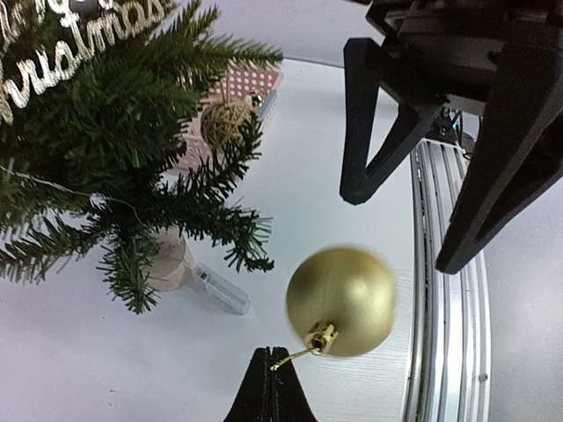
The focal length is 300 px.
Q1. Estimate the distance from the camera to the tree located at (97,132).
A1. Around 112 mm.

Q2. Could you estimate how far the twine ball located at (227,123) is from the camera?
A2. Around 252 mm.

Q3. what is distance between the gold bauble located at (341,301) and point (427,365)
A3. Around 286 mm.

